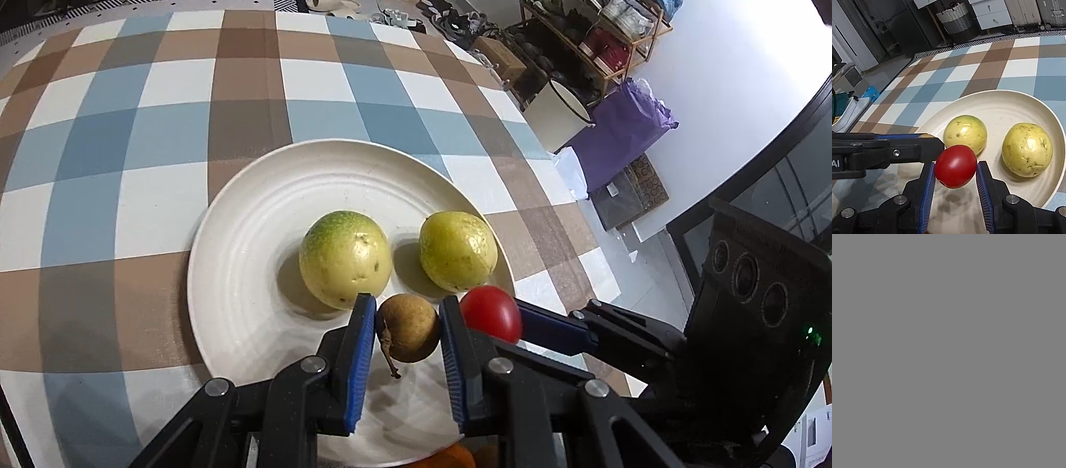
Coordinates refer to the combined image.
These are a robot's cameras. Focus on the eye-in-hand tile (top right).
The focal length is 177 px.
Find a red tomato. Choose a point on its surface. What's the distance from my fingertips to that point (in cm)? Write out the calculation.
Where the fingertips would meet: pixel (956, 172), depth ≈ 12.9 cm
Red tomato: pixel (956, 165), depth ≈ 11.1 cm
Forward = object depth − fingertip depth = 11.1 − 12.9 = -1.8 cm
Right of the fingertips ≈ 0.0 cm
Down from the fingertips ≈ -0.9 cm
Total distance = √(forward² + right² + down²) = √((-1.8)² + 0.0² + (-0.9)²) = 2.0 cm
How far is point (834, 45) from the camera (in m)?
2.90
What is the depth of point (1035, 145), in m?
0.14
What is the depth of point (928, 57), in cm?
57.2
